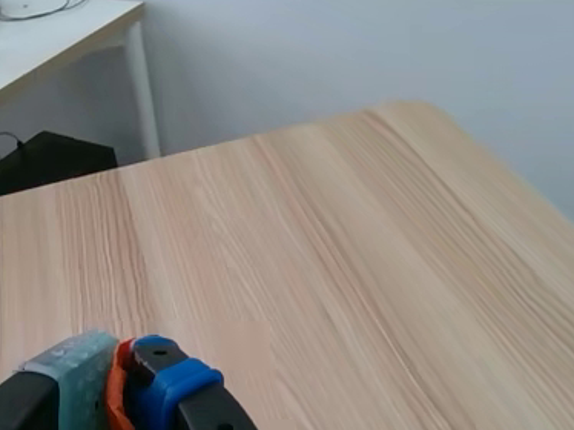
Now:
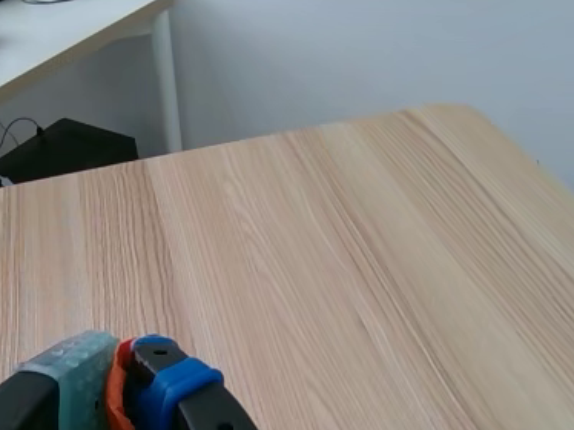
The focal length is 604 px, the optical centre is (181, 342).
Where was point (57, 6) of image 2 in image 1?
[31, 23]
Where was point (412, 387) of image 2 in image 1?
[376, 375]
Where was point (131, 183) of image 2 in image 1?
[105, 192]
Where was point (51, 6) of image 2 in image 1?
[25, 23]
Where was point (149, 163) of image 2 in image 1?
[122, 172]
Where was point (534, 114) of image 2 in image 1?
[496, 109]
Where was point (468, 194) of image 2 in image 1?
[429, 188]
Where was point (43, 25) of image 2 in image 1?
[18, 41]
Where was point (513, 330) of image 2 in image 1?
[471, 317]
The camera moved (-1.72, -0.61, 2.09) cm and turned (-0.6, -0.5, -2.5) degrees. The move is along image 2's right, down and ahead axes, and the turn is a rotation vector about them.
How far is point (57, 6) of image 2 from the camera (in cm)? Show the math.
Match in image 1: (31, 23)
Lens distortion: small
Without the rotation = (31, 23) rotated by (0.6, 0.5, 2.5) degrees = (50, 9)
Parallax in x = 50 − 57 = -7 px, too small to triangulate
Depth by eye ≈ 109.6 cm
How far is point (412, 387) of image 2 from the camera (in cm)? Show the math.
Match in image 1: (376, 375)
Lens distortion: small
Without the rotation = (376, 375) rotated by (0.6, 0.5, 2.5) degrees = (380, 377)
Parallax in x = 380 − 412 = -32 px
Pixels from centre = 380 − 181 = 199 px
Depth = (focal length × move right − pixels from centre × move ahead) ÷ parallax = (604 × (-1.72) − 199 × 2.09) ÷ (-32) = (-1038.88 − 415.91) ÷ (-32) = -1454.79 ÷ (-32) = 45.5 cm
